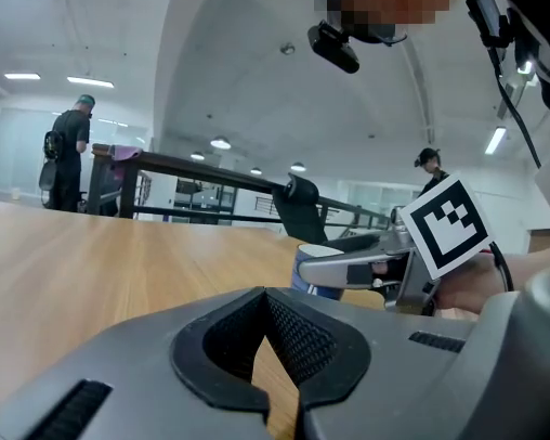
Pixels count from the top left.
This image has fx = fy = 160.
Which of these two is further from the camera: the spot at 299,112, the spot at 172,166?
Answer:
The spot at 299,112
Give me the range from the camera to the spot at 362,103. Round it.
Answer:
3.0 meters
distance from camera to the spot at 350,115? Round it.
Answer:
3.5 meters
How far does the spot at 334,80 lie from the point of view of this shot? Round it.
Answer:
2.5 meters
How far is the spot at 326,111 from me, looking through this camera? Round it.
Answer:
3.5 meters
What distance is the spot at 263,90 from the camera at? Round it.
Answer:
3.0 meters
